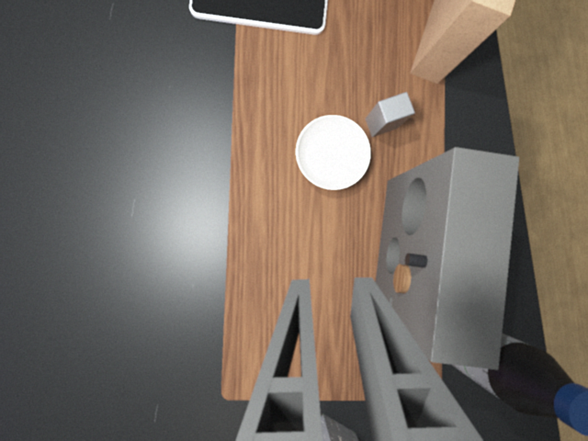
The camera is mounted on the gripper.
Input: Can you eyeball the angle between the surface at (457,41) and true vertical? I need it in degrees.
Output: 0 deg
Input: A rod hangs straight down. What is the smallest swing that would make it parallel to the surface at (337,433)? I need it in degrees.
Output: 0 deg
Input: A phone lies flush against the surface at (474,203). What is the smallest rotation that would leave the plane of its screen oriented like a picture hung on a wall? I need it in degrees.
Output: 90 deg
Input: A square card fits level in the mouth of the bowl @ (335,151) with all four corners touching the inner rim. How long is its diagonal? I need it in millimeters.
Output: 80 mm
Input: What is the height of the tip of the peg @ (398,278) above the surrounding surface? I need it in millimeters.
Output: 6 mm
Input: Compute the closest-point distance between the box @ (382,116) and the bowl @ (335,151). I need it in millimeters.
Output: 15 mm
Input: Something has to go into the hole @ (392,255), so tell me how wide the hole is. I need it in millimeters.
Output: 38 mm
